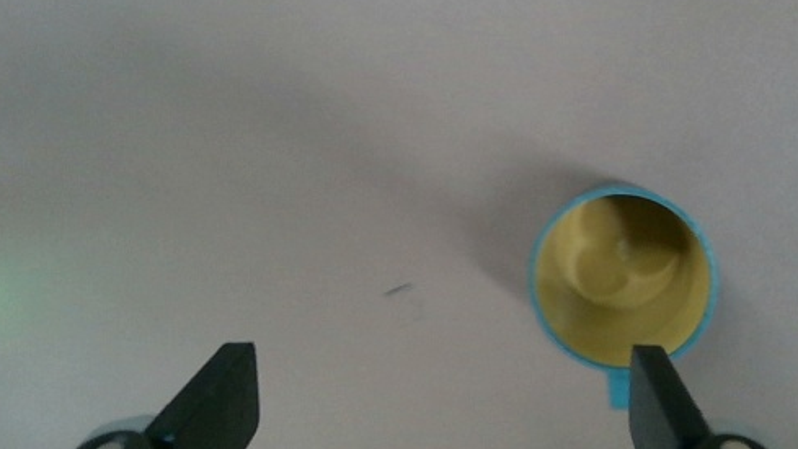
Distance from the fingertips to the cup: 0.228 metres.
